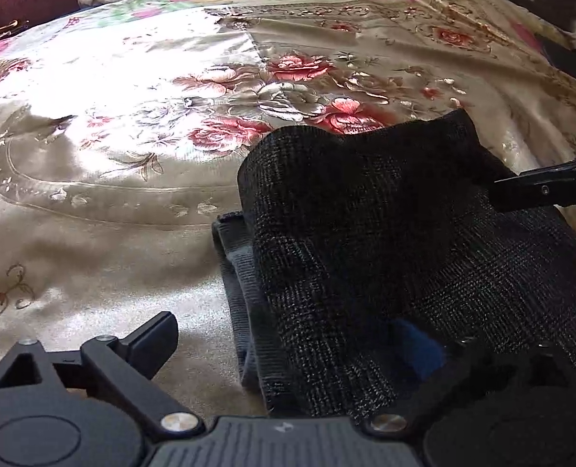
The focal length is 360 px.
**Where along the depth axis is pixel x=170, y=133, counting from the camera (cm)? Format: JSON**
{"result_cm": 31.0}

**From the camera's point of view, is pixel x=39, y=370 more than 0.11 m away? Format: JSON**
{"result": false}

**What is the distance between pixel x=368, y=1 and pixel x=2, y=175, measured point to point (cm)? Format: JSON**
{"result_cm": 88.0}

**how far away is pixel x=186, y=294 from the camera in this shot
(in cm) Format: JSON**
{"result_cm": 19.7}

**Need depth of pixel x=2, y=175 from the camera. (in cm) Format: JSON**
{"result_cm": 27.1}

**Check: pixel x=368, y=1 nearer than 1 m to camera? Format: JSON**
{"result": true}

